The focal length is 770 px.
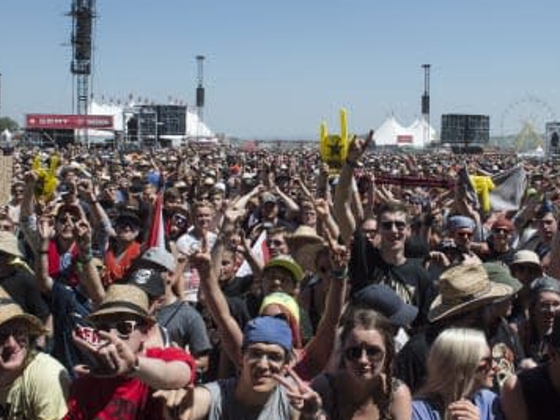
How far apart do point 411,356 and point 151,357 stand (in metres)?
1.46

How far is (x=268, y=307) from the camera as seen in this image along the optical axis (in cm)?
396

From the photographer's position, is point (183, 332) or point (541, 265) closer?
point (183, 332)

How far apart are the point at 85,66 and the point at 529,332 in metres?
55.0

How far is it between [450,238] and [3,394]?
415 cm

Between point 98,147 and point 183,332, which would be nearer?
point 183,332

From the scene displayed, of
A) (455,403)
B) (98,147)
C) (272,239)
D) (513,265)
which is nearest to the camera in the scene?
(455,403)

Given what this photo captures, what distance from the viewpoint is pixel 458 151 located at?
6285 centimetres

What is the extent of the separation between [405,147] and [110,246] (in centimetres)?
7297

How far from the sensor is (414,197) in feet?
45.2

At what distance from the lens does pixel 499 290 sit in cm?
380

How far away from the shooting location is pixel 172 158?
29.7 meters

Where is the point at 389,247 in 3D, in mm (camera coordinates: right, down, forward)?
(752, 259, 5253)

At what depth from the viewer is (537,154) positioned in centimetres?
5756

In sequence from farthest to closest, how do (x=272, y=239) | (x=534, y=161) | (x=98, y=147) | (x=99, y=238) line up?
(x=98, y=147) > (x=534, y=161) > (x=99, y=238) > (x=272, y=239)

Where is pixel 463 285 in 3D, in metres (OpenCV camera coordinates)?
(0.90, 0.37, 3.72)

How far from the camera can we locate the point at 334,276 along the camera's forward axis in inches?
156

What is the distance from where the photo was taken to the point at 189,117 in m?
74.1

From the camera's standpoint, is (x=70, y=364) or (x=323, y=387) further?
(x=70, y=364)

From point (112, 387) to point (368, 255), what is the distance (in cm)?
281

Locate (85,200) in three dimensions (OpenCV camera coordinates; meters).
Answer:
(-2.27, -0.12, 9.26)

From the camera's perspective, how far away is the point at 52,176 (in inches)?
393

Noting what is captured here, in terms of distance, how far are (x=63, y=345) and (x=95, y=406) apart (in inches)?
96.3
